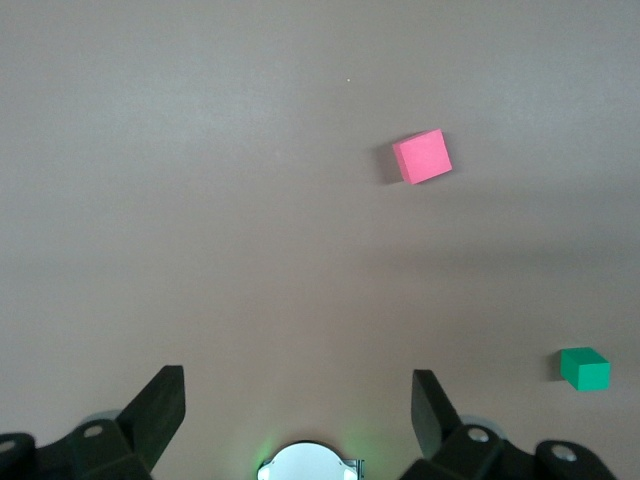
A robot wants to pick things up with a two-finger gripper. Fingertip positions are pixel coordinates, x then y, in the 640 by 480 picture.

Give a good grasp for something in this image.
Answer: [[405, 128], [428, 186]]

